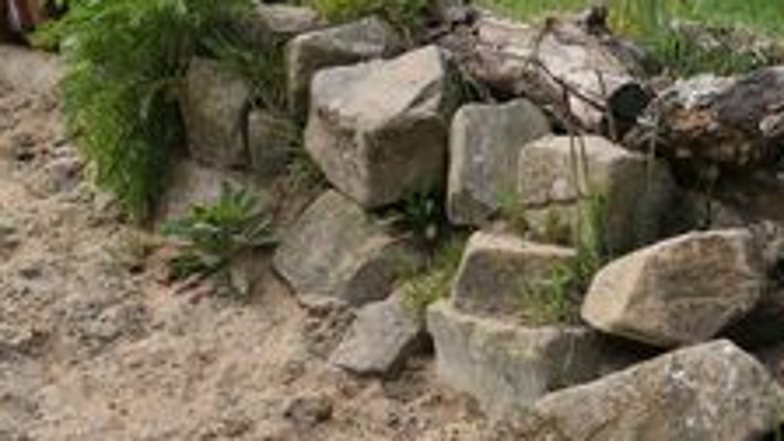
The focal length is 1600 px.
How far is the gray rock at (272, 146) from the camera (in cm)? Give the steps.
Endpoints: (272, 108), (272, 176)
True size: about 20.8 cm
Size in pixels = 176 - 108 = 68 px
Distance from the camera = focal length * true size / size in pixels = 1600 * 20.8 / 68 = 489.4 cm
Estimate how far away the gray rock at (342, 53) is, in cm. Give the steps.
Endpoints: (287, 104), (395, 29)
True size: about 39.5 cm
Size in pixels = sqrt((395 - 287)^2 + (104 - 29)^2) = 131 px
Distance from the camera = focal length * true size / size in pixels = 1600 * 39.5 / 131 = 482.4 cm
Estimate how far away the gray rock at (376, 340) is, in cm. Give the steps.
Endpoints: (406, 295), (357, 376)
True size: about 25.1 cm
Size in pixels = sqrt((406 - 357)^2 + (376 - 295)^2) = 95 px
Distance from the camera = focal length * true size / size in pixels = 1600 * 25.1 / 95 = 422.7 cm
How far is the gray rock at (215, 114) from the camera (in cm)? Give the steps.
Endpoints: (219, 60), (210, 167)
True size: about 33.3 cm
Size in pixels = sqrt((219 - 210)^2 + (167 - 60)^2) = 107 px
Distance from the camera = focal length * true size / size in pixels = 1600 * 33.3 / 107 = 497.9 cm
